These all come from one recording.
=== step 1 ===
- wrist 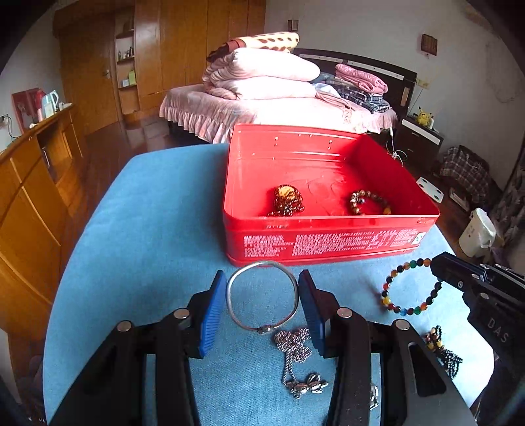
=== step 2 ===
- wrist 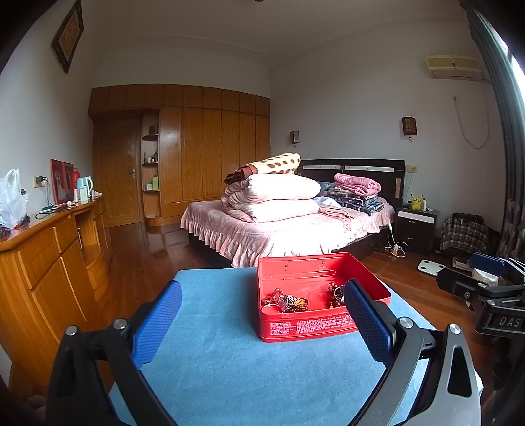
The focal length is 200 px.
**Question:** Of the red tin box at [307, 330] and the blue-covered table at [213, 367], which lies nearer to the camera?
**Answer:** The blue-covered table

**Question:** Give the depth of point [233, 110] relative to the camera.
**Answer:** ~134.4 in

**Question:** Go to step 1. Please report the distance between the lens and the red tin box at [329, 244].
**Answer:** ~7.0 in

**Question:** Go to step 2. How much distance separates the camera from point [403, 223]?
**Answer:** ~71.5 in

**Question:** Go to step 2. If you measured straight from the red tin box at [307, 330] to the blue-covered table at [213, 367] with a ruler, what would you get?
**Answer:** ~6.4 in

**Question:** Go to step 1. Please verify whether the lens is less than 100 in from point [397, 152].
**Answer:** Yes

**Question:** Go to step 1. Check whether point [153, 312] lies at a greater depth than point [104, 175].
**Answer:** No

